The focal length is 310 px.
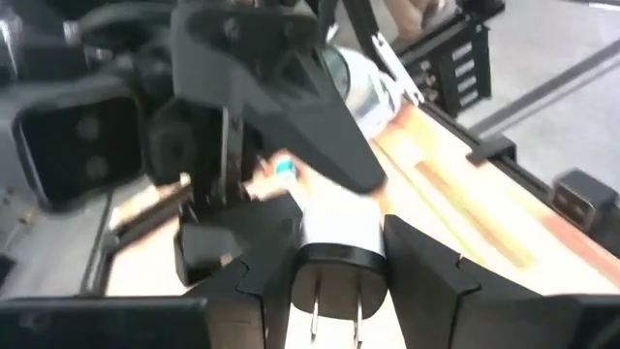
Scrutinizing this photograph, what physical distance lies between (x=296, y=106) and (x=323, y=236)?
0.140 ft

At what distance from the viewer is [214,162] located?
0.16m

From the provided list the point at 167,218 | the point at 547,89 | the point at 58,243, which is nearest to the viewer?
the point at 167,218

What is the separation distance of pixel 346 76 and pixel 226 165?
1.283 ft

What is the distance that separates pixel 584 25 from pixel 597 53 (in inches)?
11.61

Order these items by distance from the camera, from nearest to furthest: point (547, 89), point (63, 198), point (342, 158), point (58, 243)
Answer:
point (342, 158) → point (63, 198) → point (547, 89) → point (58, 243)

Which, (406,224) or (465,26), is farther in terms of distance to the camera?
(465,26)

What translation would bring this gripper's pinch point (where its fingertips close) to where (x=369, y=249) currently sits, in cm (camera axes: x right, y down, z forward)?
(0.8, 0.3, -1.2)

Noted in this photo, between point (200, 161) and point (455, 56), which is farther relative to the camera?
point (455, 56)

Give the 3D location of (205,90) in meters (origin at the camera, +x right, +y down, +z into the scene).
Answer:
(-0.037, -0.031, 0.110)

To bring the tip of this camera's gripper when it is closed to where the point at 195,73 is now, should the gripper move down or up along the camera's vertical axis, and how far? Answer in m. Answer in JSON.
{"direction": "up", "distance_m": 0.055}

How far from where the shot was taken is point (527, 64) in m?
1.75

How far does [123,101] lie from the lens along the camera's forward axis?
127 millimetres

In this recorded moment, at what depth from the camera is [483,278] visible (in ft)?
0.21

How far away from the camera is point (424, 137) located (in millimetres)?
520

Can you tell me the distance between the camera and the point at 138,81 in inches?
5.03

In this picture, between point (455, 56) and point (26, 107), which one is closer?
point (26, 107)

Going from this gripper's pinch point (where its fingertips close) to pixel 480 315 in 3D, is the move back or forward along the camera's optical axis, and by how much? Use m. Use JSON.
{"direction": "back", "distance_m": 0.057}

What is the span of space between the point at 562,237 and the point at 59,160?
43.0 centimetres

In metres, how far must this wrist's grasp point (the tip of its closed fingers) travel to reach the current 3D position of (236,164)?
0.07

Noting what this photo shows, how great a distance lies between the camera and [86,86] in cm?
11.8

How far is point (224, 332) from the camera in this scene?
0.04 metres

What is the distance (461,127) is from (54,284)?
10.767ft

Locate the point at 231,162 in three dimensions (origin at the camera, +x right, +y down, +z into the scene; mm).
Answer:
(-41, -8, 158)

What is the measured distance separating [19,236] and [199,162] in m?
4.78

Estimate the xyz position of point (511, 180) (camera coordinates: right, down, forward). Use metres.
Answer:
(0.257, 0.004, 0.401)

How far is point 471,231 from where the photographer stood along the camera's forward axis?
0.38 m
